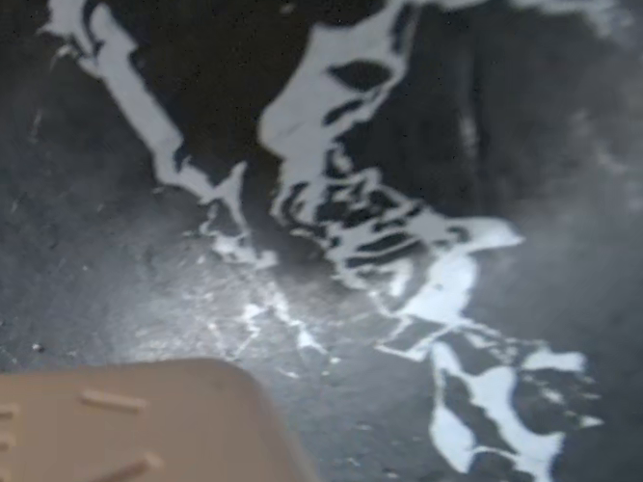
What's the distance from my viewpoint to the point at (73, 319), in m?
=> 0.131 m
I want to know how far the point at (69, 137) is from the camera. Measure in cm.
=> 11.0 cm
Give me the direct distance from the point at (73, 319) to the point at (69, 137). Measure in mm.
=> 40 mm
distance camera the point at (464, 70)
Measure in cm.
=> 10.4 cm
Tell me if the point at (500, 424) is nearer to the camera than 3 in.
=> no
